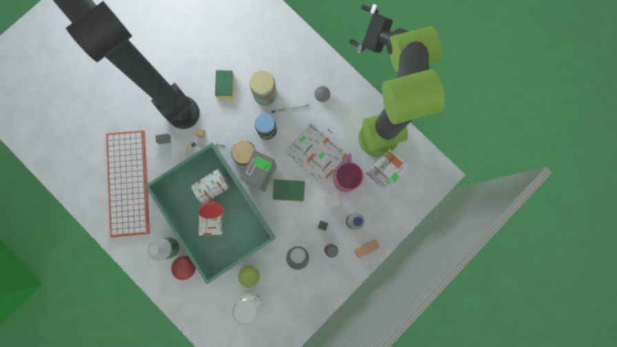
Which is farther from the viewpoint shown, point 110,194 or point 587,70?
point 587,70

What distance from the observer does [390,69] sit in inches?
90.30

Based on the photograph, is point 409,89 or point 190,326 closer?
point 409,89

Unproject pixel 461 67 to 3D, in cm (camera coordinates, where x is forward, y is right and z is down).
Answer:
(230.2, 82.4, -57.5)

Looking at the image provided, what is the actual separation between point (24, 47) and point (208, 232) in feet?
3.08

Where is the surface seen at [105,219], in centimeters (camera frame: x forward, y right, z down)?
(144.6, -68.8, 15.8)

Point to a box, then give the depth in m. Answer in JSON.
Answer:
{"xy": [211, 226], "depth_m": 1.420}

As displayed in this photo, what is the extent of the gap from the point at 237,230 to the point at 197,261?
0.537 feet

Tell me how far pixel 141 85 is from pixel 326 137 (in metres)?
0.62

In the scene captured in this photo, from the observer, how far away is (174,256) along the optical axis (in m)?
1.43

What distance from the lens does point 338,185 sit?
1390 millimetres

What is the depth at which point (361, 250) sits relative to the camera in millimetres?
1412

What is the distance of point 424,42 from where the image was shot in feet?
3.89

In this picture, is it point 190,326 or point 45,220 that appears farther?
point 45,220

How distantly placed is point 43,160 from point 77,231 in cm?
81.6

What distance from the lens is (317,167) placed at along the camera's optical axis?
4.783 ft

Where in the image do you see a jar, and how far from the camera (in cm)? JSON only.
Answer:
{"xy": [263, 87], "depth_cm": 137.2}

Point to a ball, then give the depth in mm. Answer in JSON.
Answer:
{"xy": [322, 93], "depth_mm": 1456}

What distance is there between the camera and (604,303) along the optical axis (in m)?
2.17

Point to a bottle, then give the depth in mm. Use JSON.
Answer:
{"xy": [330, 250], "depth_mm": 1330}

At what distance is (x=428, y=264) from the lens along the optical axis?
1.21 m
